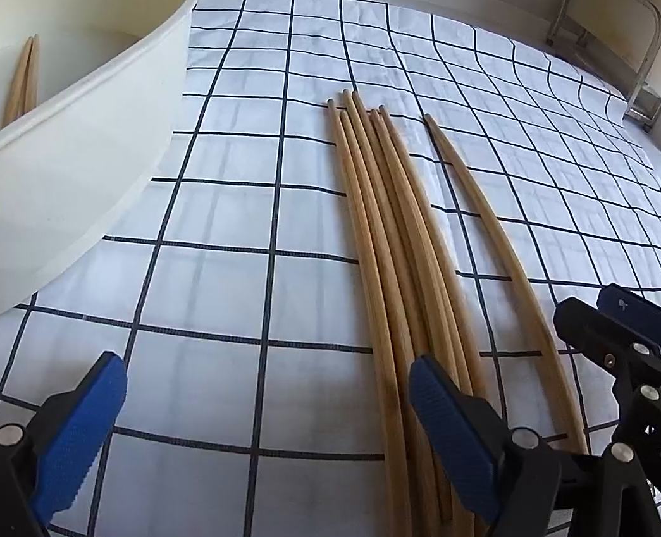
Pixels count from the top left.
Q: From the camera, how far is the spot at [489, 419]?
(A) 8.4 centimeters
(B) 14.9 centimeters
(C) 26.4 centimeters
(D) 46.8 centimeters
A: (A)
Q: Work out which of the spot at [285, 110] and the spot at [81, 240] is closer to the camera.
(A) the spot at [285, 110]
(B) the spot at [81, 240]
A: (B)
Q: Which of these is closer to the viewer: the spot at [555, 40] or the spot at [546, 207]?
(A) the spot at [546, 207]
(B) the spot at [555, 40]
A: (A)
Q: How far is the spot at [342, 288] located from the spot at [555, 40]?
(A) 97.6 centimeters
(B) 151.8 centimeters
(C) 62.7 centimeters
A: (C)
Q: distance from camera to the spot at [250, 315]?
(A) 8.0 centimeters
(B) 13.7 centimeters
A: (B)
Q: What's the camera's distance to the spot at [342, 288]?
(A) 26.2 centimeters
(B) 15.1 centimeters
A: (B)
